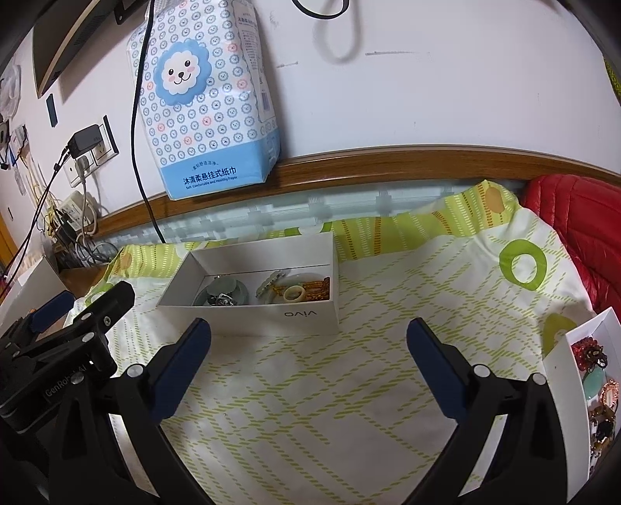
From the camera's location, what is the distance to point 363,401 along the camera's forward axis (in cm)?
15.0

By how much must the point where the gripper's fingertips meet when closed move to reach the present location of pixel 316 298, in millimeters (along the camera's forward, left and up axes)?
(87, -7, -4)

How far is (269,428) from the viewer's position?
0.144 metres

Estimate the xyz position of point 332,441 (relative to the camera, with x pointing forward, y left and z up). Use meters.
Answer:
(0.130, -0.018, -0.132)

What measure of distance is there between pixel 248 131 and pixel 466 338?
0.285 m

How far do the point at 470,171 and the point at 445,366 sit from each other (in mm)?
276

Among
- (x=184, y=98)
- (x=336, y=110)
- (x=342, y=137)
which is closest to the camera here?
(x=184, y=98)

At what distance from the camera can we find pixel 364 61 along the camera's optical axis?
0.706ft

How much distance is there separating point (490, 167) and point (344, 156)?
0.198 m

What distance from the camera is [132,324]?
0.251 metres

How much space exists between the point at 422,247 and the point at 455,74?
0.239 meters

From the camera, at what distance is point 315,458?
120mm

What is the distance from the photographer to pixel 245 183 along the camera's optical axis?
0.837 ft

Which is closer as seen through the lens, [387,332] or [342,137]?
[387,332]

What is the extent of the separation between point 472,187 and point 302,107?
9.54 inches

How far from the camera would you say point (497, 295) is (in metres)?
0.181

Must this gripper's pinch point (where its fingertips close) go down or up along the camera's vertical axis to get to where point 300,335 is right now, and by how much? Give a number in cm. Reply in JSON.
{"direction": "down", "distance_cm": 3.6}

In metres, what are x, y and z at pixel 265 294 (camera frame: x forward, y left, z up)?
(0.252, 0.045, -0.043)

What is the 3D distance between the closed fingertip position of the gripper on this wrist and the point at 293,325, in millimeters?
74

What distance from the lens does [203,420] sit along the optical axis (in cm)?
15.2

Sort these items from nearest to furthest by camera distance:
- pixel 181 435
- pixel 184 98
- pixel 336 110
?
pixel 181 435 → pixel 184 98 → pixel 336 110

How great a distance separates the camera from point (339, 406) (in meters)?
0.151

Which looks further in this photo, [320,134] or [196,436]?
[320,134]

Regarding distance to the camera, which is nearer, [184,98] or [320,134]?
[184,98]

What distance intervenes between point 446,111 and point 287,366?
34.9 cm

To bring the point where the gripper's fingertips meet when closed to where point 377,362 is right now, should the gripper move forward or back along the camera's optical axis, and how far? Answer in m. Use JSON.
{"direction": "forward", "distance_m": 0.043}

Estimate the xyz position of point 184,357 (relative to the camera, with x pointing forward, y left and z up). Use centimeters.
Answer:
(7.6, 4.7, -3.9)
